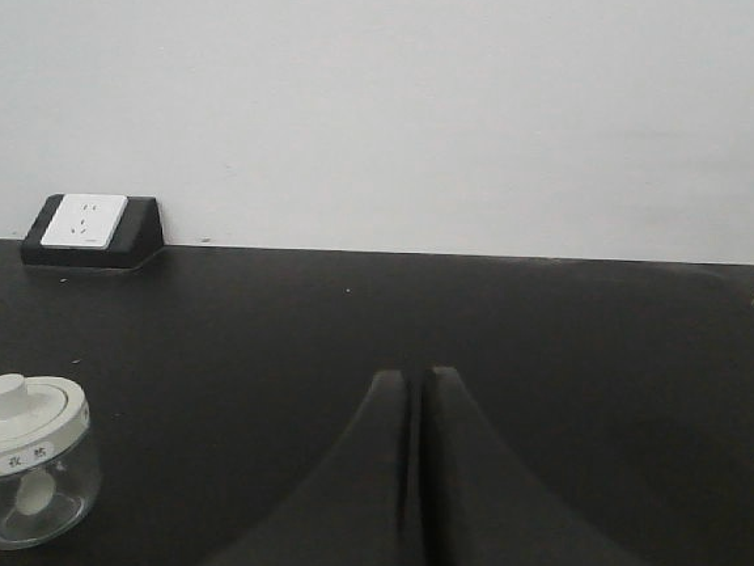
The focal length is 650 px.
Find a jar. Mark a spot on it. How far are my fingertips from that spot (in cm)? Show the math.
Where the fingertips would meet: pixel (416, 416), depth ≈ 12.0 cm
Jar: pixel (34, 460), depth ≈ 38.4 cm
Ahead = object depth - fingertip depth = 38.4 - 12.0 = 26.4 cm
Right of the fingertips ≈ -22.4 cm
Down from the fingertips ≈ 9.1 cm
Distance = sqrt(ahead^2 + right^2 + down^2) = sqrt(26.4^2 + (-22.4)^2 + 9.1^2) = 35.8 cm
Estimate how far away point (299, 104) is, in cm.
81.3
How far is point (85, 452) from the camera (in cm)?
41.8
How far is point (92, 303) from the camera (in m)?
0.727
